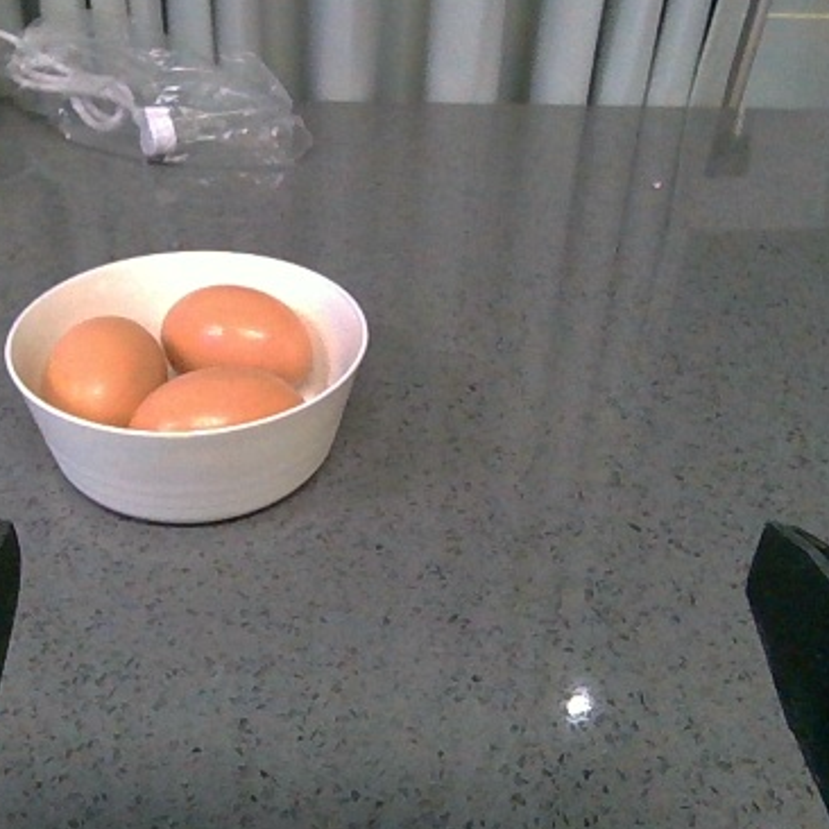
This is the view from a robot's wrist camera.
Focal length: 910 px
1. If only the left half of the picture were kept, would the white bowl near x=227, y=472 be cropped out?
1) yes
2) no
2
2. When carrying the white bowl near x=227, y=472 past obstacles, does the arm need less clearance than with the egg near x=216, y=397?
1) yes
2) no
2
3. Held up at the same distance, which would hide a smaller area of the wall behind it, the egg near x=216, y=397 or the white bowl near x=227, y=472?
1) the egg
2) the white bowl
1
